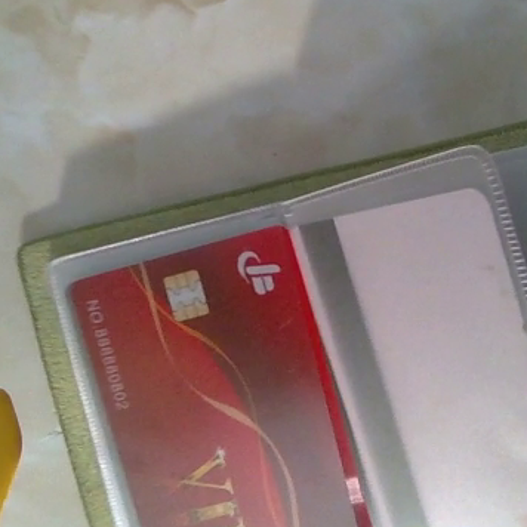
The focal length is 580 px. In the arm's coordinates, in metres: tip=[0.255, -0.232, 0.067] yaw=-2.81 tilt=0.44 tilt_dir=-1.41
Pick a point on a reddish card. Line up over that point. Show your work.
Reddish card: at (213, 379)
Where the gripper would land: (289, 357)
Gap right in the picture: about -0.018 m
Gap up in the picture: about -0.006 m
Picture right, in the arm's axes = (cos(yaw), sin(yaw)) = (cos(-2.81), sin(-2.81)) = (-0.946, -0.326)
Picture up, in the arm's axes = (-sin(yaw), cos(yaw)) = (0.326, -0.946)
Move = gap right * picture right + gap up * picture up = -0.018 * (-0.946, -0.326) + (-0.006) * (0.326, -0.946) = (0.015, 0.012) m
Goal = tip + move = (0.255, -0.232) + (0.015, 0.012) = (0.270, -0.220) m
Distance to move = sqrt(0.015^2 + 0.012^2) = 0.019 m
Already lined up (within 0.02 m)? 0.019 < 0.02, so yes
